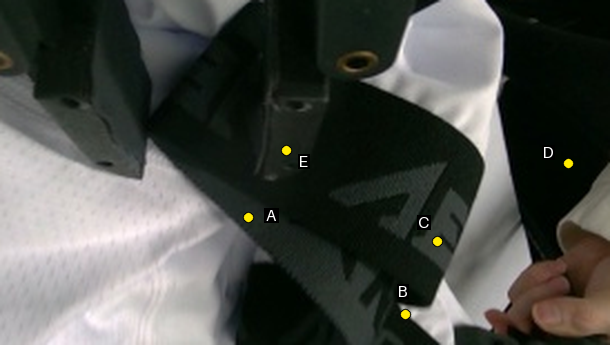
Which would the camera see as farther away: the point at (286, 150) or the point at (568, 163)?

point at (568, 163)

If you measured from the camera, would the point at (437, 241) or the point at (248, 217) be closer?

point at (248, 217)

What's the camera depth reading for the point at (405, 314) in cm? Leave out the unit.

23.6

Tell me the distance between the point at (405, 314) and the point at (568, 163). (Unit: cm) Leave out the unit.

34.4

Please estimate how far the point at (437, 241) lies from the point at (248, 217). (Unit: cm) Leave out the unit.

5.9

